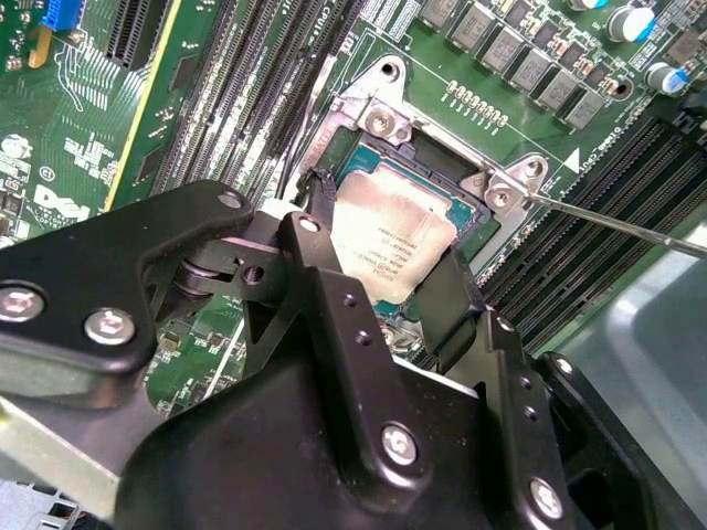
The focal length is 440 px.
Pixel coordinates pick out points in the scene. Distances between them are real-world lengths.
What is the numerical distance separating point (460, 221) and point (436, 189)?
0.59 inches

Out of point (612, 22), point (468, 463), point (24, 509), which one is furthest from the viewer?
point (24, 509)

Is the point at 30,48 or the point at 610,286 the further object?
the point at 610,286

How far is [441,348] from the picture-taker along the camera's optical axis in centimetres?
13.2

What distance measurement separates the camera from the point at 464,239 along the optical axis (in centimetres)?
15.5

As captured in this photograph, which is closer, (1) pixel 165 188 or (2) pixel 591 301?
(1) pixel 165 188

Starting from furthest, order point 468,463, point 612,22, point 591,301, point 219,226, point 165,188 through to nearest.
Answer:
point 591,301 → point 165,188 → point 612,22 → point 219,226 → point 468,463

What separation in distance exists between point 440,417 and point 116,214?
0.242 ft

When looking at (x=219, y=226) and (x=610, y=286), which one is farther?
(x=610, y=286)

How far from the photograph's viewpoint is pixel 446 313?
136 millimetres

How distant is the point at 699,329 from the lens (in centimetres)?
14.1

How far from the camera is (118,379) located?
0.197ft

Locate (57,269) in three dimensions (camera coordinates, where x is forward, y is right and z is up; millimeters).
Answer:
(67, -46, -1)

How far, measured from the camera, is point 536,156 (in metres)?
0.141

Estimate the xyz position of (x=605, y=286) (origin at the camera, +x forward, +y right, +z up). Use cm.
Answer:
(16.5, 9.6, -1.0)

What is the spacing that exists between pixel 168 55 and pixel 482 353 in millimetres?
104

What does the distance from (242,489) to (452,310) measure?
0.091 meters

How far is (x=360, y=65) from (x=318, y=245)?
2.34 inches

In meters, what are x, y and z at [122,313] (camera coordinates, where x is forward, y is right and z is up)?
(0.066, -0.035, -0.008)

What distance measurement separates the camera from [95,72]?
13.2 centimetres

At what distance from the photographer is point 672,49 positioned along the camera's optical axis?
0.405 ft

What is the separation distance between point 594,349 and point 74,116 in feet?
0.667

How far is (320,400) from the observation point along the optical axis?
73 millimetres
